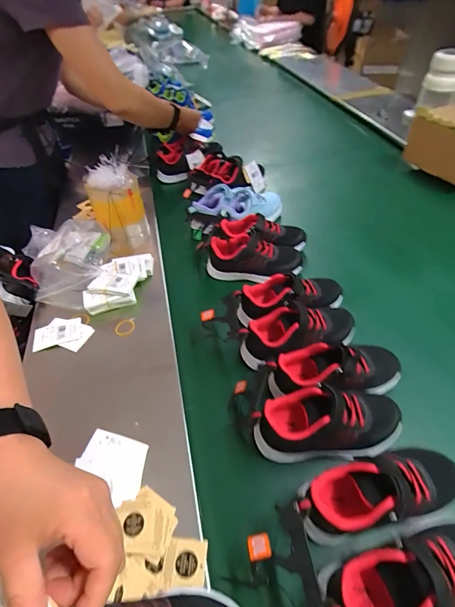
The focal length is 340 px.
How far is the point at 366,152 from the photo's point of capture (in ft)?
3.61

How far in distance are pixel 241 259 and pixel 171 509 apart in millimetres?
420

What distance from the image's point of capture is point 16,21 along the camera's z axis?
660 millimetres

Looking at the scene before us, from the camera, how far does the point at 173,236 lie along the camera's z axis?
2.653ft

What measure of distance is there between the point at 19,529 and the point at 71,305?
508 mm

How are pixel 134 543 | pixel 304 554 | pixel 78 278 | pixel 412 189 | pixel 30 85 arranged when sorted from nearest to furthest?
pixel 304 554
pixel 134 543
pixel 78 278
pixel 30 85
pixel 412 189

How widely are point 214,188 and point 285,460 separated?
622 mm

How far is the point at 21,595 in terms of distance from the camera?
18.8 cm

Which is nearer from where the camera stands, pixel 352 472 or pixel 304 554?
pixel 304 554

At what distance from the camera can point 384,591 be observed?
323 millimetres

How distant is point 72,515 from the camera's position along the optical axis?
0.20 meters

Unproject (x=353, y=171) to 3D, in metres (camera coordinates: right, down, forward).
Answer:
(0.404, -0.424, 1.091)

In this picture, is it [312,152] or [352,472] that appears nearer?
[352,472]

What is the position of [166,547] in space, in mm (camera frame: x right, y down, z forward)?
(-65, 261, 364)

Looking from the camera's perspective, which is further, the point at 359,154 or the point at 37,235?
the point at 359,154

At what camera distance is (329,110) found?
1.43 metres

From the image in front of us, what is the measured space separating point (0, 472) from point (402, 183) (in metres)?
1.04

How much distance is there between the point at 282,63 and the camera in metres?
1.97

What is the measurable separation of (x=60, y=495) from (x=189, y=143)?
1.01 meters

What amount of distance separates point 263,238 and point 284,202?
37.4 centimetres

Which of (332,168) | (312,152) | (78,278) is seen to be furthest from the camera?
(312,152)

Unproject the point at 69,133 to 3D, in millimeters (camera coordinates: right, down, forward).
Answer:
(-563, -605, 1210)

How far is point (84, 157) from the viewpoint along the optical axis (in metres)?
1.25
